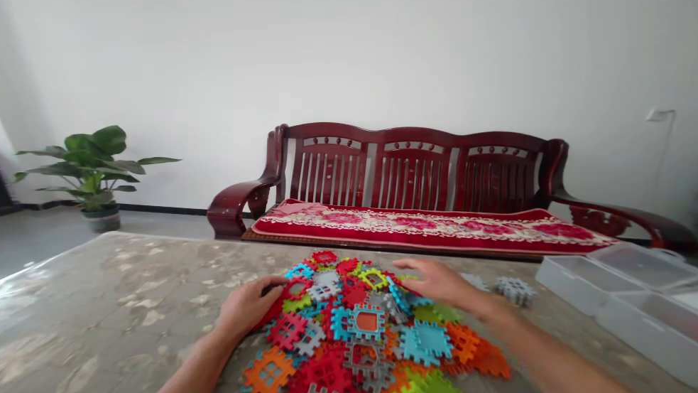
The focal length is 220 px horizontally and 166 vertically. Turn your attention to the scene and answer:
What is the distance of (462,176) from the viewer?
4.533ft

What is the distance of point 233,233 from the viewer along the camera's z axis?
0.891 metres

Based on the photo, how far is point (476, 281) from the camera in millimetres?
495

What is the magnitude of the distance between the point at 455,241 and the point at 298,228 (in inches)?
25.10

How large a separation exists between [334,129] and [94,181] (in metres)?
1.509

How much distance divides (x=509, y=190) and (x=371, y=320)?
1.448m

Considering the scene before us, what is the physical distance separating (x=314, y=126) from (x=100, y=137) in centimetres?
126.9

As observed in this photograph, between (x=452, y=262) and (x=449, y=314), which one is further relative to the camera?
(x=452, y=262)

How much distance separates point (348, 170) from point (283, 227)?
0.619m

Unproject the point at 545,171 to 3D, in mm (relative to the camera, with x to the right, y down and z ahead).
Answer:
(1189, -201, 1383)

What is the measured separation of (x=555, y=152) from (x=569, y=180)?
12.452 ft

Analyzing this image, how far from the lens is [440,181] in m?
1.393

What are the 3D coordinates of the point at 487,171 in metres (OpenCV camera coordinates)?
(0.845, -0.206, 1.381)

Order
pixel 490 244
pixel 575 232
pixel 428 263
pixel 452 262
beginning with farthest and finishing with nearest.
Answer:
pixel 575 232
pixel 490 244
pixel 452 262
pixel 428 263

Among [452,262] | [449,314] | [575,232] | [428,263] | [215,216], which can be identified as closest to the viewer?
[428,263]

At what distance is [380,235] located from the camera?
37.30 inches

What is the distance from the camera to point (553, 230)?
1.189 m

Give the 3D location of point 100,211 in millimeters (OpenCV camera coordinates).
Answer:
(-1673, 131, 1464)

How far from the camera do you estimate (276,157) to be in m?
1.299

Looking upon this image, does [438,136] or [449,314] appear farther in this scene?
[438,136]

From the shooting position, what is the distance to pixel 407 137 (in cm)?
131.6

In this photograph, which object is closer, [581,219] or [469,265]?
[469,265]

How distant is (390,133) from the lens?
1.297 m
